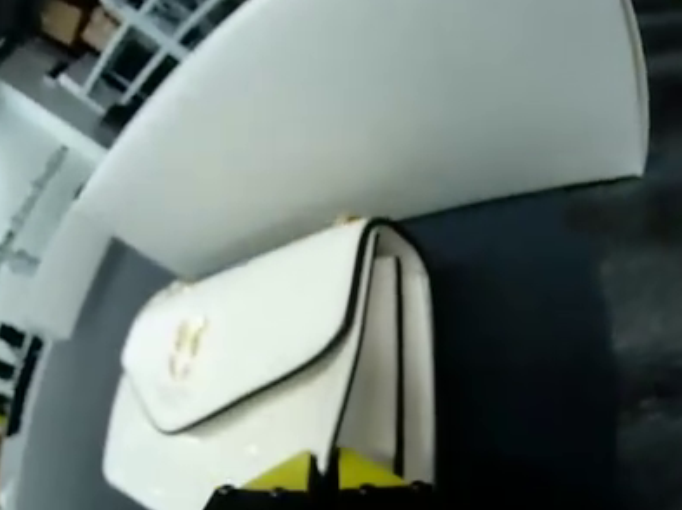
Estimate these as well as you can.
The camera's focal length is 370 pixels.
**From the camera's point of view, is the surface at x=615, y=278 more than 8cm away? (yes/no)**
Yes

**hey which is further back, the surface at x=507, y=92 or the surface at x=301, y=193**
That's the surface at x=301, y=193.

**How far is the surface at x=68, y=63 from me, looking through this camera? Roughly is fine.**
The camera is 257cm from the surface at x=68, y=63.

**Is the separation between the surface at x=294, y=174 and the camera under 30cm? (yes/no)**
Yes

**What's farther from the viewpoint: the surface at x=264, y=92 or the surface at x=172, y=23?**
The surface at x=172, y=23 is deeper.

